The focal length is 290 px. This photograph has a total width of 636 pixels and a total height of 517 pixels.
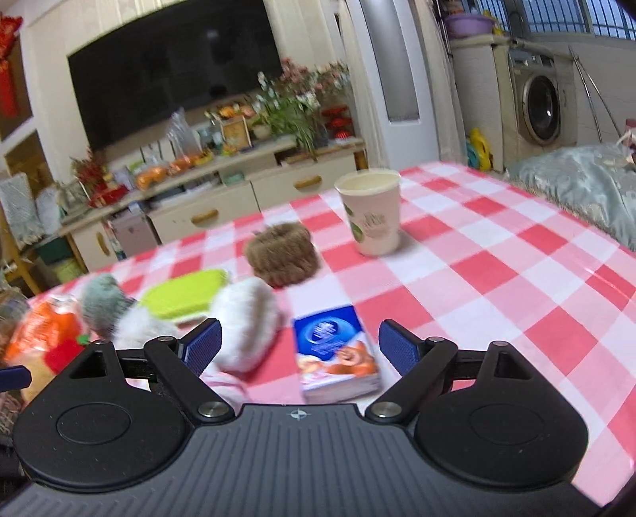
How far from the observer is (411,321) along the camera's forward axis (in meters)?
0.223

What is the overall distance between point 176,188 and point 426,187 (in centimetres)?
117.9

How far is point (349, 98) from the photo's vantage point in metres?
1.444

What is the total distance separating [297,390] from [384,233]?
0.574 feet

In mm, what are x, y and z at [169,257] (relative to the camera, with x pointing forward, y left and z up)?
(457, 218, -12)

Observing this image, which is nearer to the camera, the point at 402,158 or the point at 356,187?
the point at 356,187

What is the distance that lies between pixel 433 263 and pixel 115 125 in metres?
1.647

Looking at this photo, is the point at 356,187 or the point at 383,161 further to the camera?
the point at 383,161

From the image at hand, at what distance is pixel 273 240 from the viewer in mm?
309

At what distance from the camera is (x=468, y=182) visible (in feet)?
1.395

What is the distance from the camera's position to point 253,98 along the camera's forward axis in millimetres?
1406

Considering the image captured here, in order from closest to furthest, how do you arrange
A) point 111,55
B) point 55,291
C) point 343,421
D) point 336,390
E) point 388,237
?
point 343,421 < point 336,390 < point 388,237 < point 55,291 < point 111,55

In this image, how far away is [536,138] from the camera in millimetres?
1185

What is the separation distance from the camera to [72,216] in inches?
48.54

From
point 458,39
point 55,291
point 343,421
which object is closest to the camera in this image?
point 343,421

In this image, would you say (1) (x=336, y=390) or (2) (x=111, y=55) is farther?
(2) (x=111, y=55)

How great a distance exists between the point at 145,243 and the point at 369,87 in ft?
4.263

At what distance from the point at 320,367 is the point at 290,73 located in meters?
1.523

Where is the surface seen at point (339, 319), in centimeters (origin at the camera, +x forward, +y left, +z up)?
(21.2, -2.8, -5.1)

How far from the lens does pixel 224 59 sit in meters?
1.246

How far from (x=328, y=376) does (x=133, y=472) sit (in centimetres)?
14.7

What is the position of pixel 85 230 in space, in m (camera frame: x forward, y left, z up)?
(1.240, 1.127, 0.107)

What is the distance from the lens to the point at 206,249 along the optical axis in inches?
17.39
